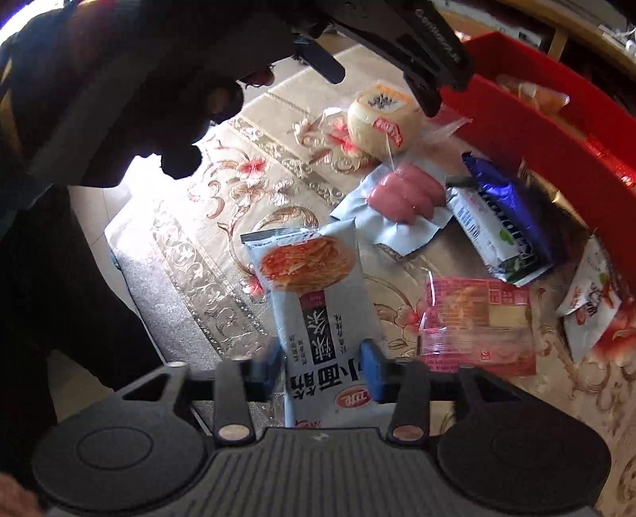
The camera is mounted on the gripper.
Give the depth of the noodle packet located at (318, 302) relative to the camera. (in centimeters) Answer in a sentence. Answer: Seen from the camera, the noodle packet located at (318, 302) lies at a depth of 12.7 centimeters.
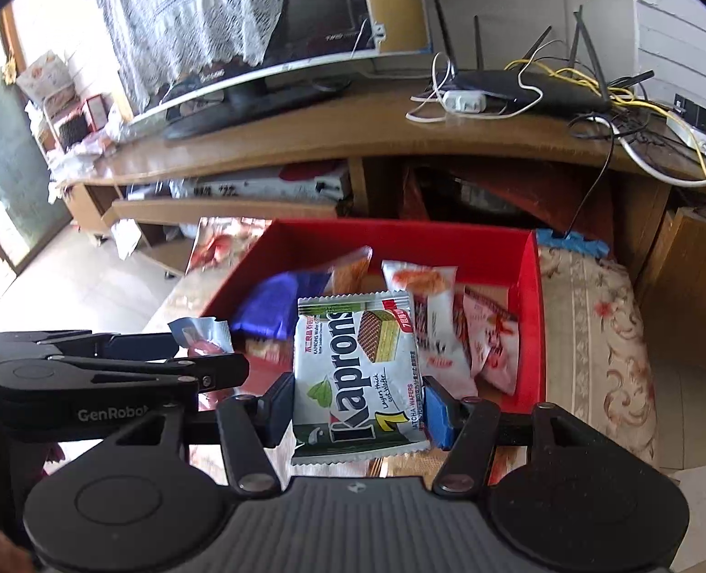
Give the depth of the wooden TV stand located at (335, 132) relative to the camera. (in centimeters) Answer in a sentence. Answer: Seen from the camera, the wooden TV stand located at (335, 132) lies at a depth of 40.1 centimeters.
